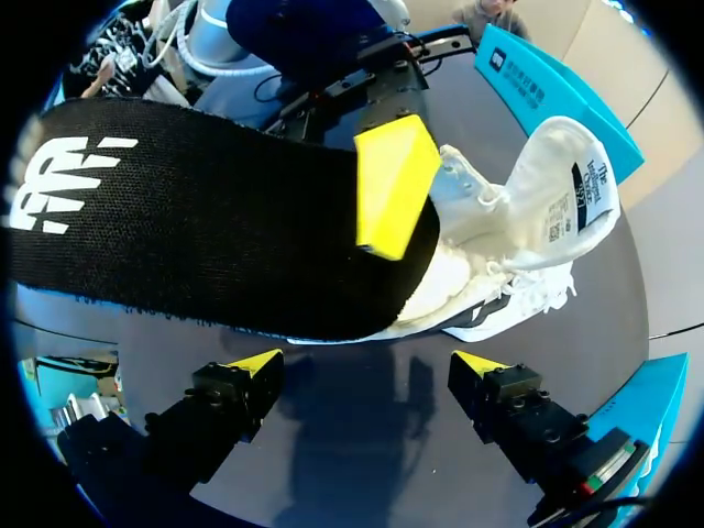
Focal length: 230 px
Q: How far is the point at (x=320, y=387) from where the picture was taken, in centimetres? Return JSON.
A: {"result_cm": 18}
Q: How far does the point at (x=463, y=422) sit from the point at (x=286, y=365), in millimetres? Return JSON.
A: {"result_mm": 171}
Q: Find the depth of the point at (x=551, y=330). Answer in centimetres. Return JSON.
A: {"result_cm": 19}
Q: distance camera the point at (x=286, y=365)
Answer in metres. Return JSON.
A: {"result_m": 0.18}
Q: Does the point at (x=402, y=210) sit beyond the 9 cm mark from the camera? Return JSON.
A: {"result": false}
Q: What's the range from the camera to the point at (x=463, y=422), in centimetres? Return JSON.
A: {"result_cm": 17}
